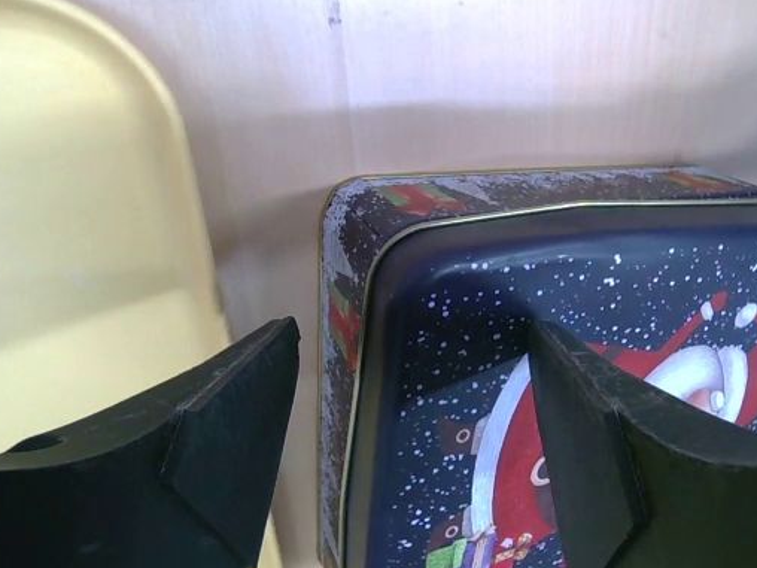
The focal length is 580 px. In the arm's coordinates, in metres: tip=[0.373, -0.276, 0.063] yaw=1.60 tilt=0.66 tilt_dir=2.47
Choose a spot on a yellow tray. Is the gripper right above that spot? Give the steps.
Yellow tray: at (84, 273)
Going straight down, the gripper lands at: (411, 329)
Gap right in the image ≈ -0.073 m
Gap up in the image ≈ 0.015 m
Image right, in the arm's axes = (cos(yaw), sin(yaw)) = (cos(1.60), sin(1.60)) = (-0.029, 1.000)
Image up, in the arm's axes = (-sin(yaw), cos(yaw)) = (-1.000, -0.029)
Move = gap right × image right + gap up × image up = -0.073 × (-0.029, 1.000) + 0.015 × (-1.000, -0.029) = (-0.013, -0.073) m
Target = tip + move = (0.373, -0.276) + (-0.013, -0.073) = (0.360, -0.349) m
Distance to move = √((-0.013)² + (-0.073)²) = 0.074 m
Lined up (within 0.02 m)? 0.074 ≥ 0.02, so no
